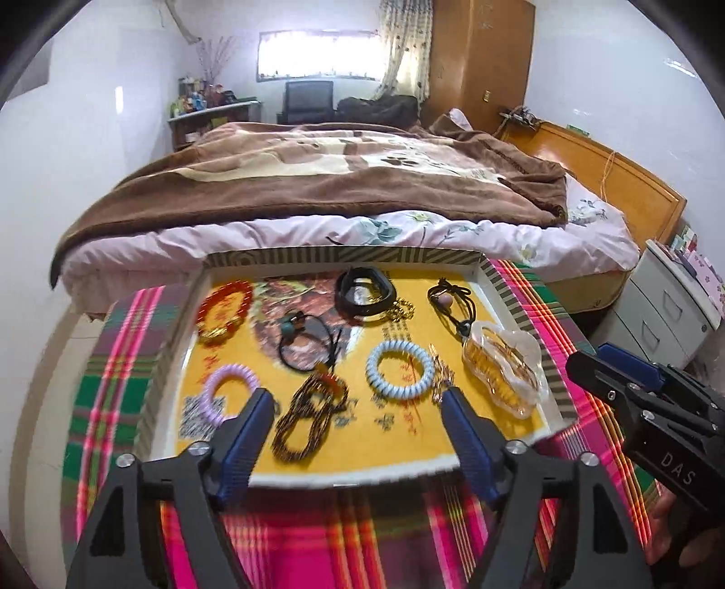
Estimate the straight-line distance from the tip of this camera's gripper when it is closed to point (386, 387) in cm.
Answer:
7.8

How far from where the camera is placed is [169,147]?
154.5 cm

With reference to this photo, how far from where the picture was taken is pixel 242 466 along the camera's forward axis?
7.7 centimetres

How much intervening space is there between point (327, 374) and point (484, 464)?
14.7 centimetres

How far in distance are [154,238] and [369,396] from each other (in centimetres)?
51.3

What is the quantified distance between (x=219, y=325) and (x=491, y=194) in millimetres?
872

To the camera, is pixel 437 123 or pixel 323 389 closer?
pixel 323 389

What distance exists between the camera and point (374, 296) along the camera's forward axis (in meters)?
0.286

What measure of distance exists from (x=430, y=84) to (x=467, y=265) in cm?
247.6

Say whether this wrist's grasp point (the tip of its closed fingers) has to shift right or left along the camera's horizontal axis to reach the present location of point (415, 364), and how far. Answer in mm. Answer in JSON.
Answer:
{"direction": "right", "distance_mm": 48}

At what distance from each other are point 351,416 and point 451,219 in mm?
544

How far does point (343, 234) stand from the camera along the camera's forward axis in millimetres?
487

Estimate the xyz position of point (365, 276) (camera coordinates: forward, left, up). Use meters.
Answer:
(0.293, -0.007, 0.043)

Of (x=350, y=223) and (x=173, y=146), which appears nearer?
(x=350, y=223)

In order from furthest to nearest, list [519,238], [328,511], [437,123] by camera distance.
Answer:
[437,123] > [519,238] > [328,511]

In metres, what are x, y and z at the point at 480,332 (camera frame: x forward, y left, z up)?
(0.216, -0.101, -0.012)

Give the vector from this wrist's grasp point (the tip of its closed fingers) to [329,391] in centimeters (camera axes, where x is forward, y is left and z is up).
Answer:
(7.0, 2.2, -2.0)

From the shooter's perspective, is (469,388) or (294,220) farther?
(294,220)

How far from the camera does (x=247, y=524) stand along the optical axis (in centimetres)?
13.2

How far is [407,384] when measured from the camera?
0.215 m

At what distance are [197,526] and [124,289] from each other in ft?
2.003

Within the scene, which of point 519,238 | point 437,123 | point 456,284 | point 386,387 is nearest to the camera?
point 386,387

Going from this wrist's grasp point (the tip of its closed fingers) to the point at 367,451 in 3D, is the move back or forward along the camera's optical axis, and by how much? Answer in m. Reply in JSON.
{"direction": "forward", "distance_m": 0.046}

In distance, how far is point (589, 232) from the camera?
26.41 inches

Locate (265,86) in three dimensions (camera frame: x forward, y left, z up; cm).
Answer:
(173.5, 83.2, 204.9)

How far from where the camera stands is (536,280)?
0.347m

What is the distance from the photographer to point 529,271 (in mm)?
363
